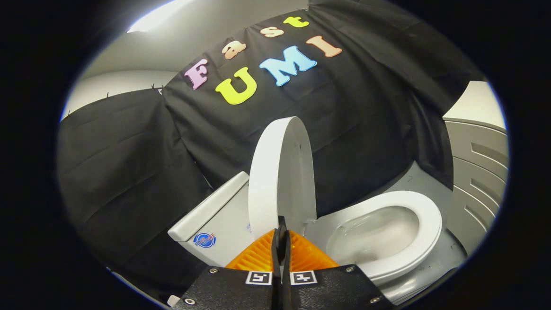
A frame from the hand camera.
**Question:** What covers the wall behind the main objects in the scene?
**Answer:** Black cloth

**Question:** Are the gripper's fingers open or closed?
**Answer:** Closed

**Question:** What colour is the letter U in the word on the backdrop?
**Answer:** Yellow-green

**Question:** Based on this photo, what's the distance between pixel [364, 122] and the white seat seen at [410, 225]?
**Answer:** 86.9cm

